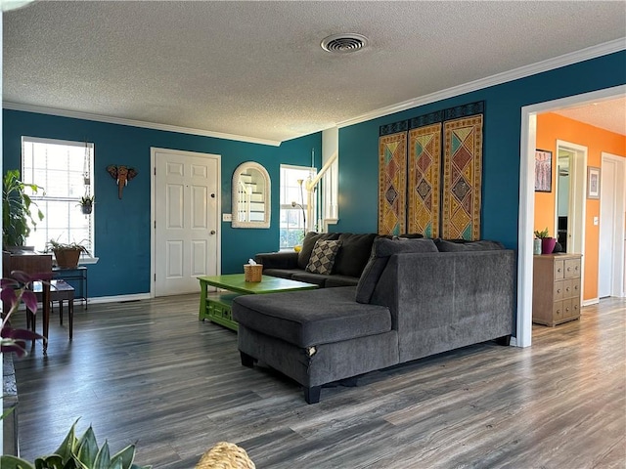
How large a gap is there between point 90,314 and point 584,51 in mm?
5422

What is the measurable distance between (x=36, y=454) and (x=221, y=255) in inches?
193

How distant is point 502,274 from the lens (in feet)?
12.3

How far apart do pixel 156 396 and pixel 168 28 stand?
245 cm

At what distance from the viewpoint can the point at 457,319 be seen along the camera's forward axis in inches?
133

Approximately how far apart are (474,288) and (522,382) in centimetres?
80

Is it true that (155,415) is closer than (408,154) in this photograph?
Yes

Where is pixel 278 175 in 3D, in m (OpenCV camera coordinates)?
(-0.59, -1.00, 7.39)

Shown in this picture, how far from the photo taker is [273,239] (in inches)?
290

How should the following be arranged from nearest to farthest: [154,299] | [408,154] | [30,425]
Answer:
[30,425] → [408,154] → [154,299]

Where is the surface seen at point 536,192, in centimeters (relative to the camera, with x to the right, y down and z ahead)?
(259, -48, 507)

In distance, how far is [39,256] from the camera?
12.0 feet

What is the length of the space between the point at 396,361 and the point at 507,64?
104 inches

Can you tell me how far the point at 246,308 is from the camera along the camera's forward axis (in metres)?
3.06

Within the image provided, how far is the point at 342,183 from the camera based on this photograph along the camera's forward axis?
5.95 meters

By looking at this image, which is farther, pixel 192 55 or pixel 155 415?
pixel 192 55

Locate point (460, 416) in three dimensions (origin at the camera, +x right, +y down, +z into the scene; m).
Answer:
(0.81, 1.00, 2.39)

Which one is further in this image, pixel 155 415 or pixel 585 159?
pixel 585 159

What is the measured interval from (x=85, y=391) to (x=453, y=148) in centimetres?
381

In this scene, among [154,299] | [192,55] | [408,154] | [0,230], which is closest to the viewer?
[0,230]

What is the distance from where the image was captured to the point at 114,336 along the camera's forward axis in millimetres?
4000

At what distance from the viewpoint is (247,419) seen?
2.35 metres

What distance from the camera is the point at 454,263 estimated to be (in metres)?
3.31
